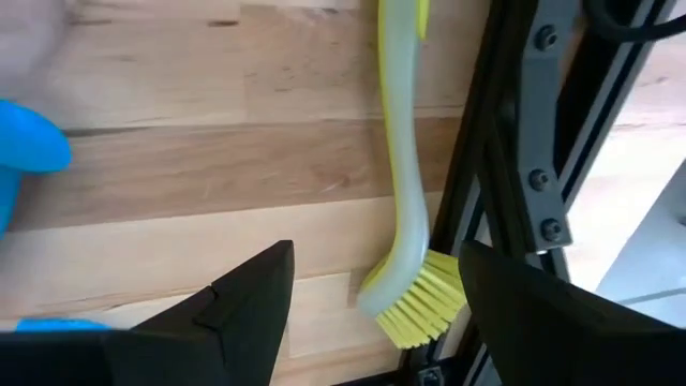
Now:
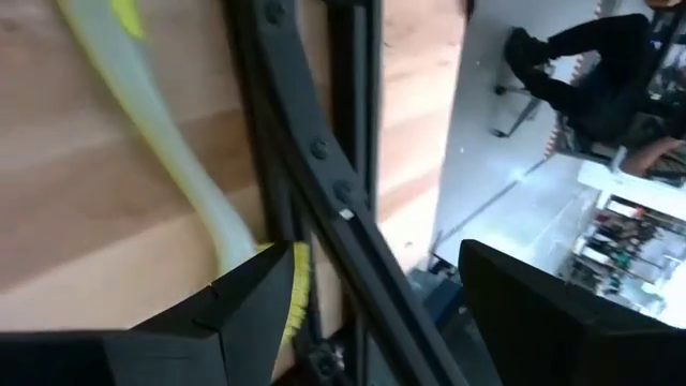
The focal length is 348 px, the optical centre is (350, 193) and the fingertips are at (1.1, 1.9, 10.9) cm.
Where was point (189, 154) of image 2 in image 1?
[411, 146]
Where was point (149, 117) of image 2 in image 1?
[396, 107]
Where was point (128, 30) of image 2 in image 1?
[418, 30]
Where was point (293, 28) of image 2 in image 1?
[554, 50]
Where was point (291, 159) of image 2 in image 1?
[498, 178]
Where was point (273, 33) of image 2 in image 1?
[534, 57]
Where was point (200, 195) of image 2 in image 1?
[406, 184]
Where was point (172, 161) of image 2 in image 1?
[396, 147]
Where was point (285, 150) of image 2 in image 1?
[495, 168]
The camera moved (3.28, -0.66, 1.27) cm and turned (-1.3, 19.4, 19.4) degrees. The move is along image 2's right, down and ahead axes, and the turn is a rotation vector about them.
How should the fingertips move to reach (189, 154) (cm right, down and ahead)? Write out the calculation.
Match in image 1: (411, 146)
Lens distortion: small
With the camera's turn undone = (411, 146) rotated by (1.3, -19.4, -19.4) degrees = (274, 140)
Shift in x = 274 - 189 = 85 px
Pixels from centre = 274 - 350 = -76 px
Depth = (focal length * move right - pixels from centre * move ahead) / shift = (348 * 3.28 - (-76) * 1.27) / 85 = (1141.44 - (-96.52)) / 85 = 1237.96 / 85 = 14.6 cm
Right of the camera = (x - centre x) * depth / focal length = (189 - 350) * 14.6 / 348 = -6.8 cm
Down from the camera = (y - centre y) * depth / focal length = (154 - 193) * 14.6 / 348 = -1.6 cm
From the fingertips = (right, down, depth) - fingertips = (-6.8, -1.6, 14.6) - (1.1, 1.9, 10.9) = (-7.9, -3.5, 3.7) cm
Would the fingertips close on that exact spot? no
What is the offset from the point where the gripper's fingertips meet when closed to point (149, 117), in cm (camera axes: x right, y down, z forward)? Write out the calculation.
Match in image 1: (396, 107)
Lens distortion: small
With the camera's turn undone = (396, 107) rotated by (1.3, -19.4, -19.4) degrees = (245, 106)
Shift in x = 245 - 149 = 96 px
Pixels from centre = 245 - 350 = -105 px
Depth = (focal length * move right - pixels from centre * move ahead) / shift = (348 * 3.28 - (-105) * 1.27) / 96 = (1141.44 - (-133.35)) / 96 = 1274.79 / 96 = 13.3 cm
Right of the camera = (x - centre x) * depth / focal length = (149 - 350) * 13.3 / 348 = -7.7 cm
Down from the camera = (y - centre y) * depth / focal length = (117 - 193) * 13.3 / 348 = -2.9 cm
From the fingertips = (right, down, depth) - fingertips = (-7.7, -2.9, 13.3) - (1.1, 1.9, 10.9) = (-8.8, -4.8, 2.4) cm
Would the fingertips close on that exact spot? no
